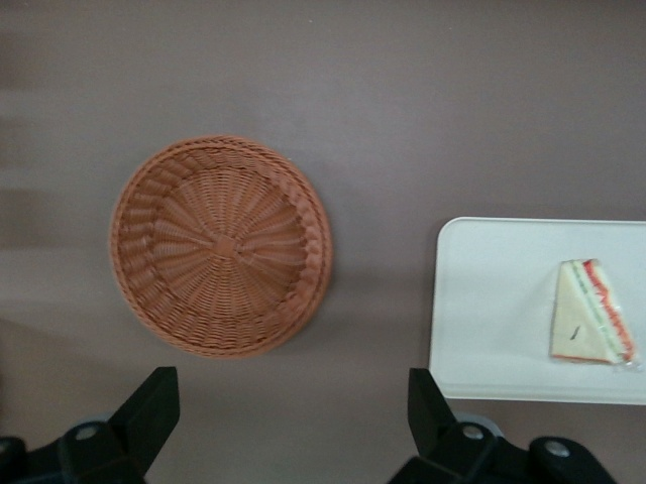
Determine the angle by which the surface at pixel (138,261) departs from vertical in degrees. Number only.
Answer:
32
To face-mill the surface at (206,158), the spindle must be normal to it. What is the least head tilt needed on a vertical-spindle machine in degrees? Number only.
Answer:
60
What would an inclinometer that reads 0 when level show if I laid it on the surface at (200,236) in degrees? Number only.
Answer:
4
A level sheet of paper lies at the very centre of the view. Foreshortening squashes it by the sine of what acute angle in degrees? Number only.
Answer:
82
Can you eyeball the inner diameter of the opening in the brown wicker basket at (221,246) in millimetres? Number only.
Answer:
273
